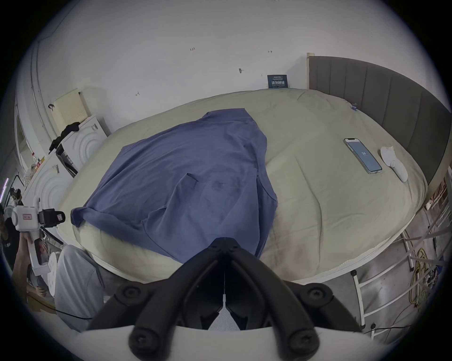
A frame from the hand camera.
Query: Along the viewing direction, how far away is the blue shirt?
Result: ~277 millimeters
